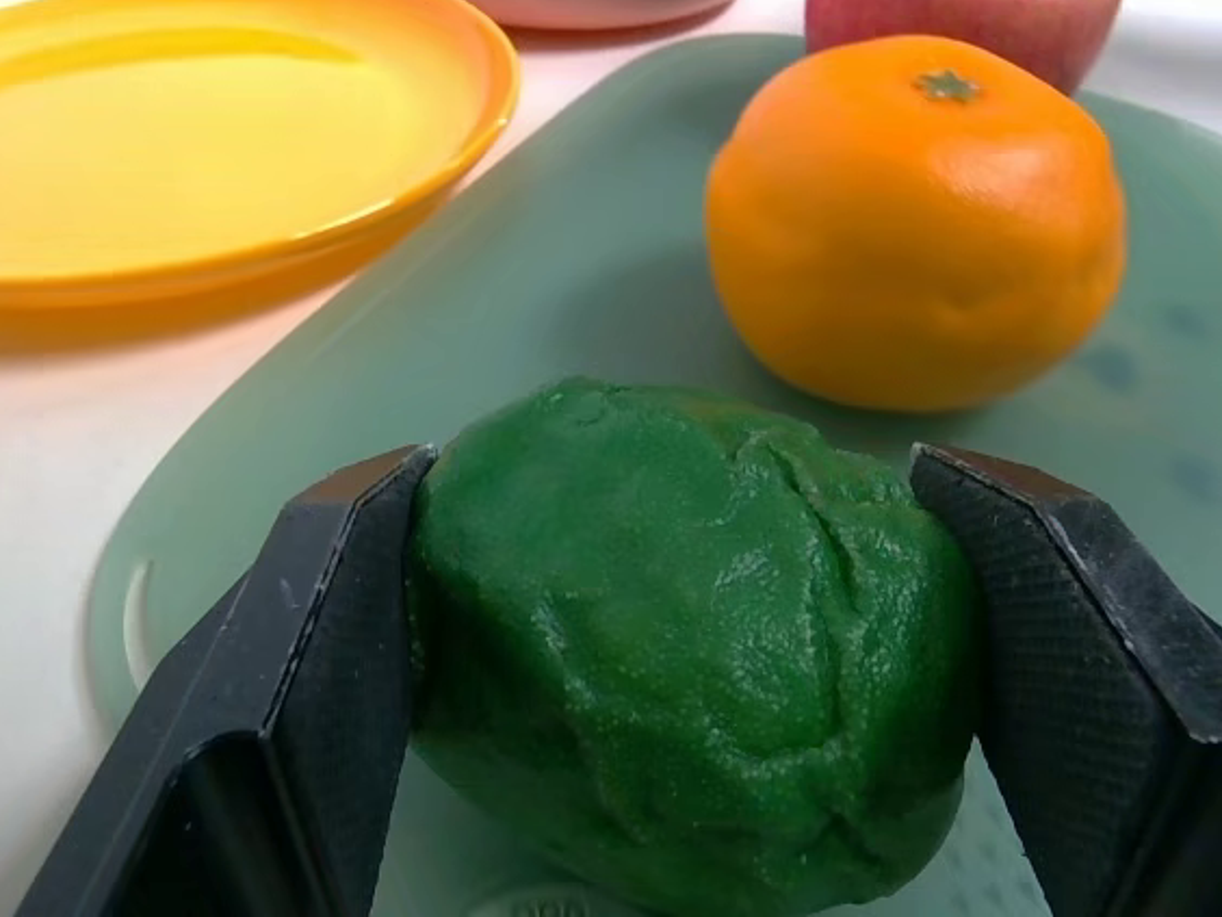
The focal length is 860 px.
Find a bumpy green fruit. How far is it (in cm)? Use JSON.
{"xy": [696, 636], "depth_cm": 7.3}
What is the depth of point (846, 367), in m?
0.146
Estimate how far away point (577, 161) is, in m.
0.236
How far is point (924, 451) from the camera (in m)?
0.097
